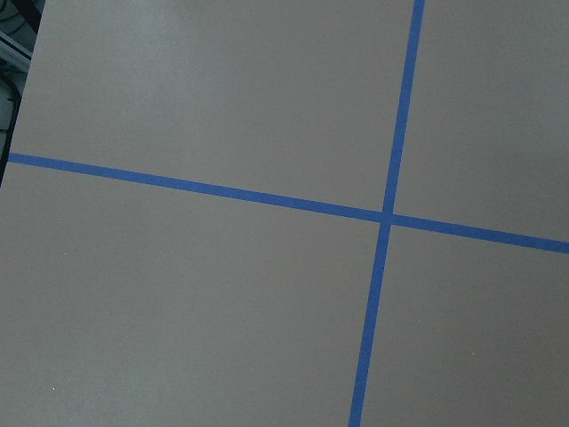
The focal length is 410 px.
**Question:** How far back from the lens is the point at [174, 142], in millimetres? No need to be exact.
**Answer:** 407

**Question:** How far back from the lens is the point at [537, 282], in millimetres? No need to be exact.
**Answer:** 360

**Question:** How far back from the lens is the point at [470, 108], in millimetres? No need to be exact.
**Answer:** 382

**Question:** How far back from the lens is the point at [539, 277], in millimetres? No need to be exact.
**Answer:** 360

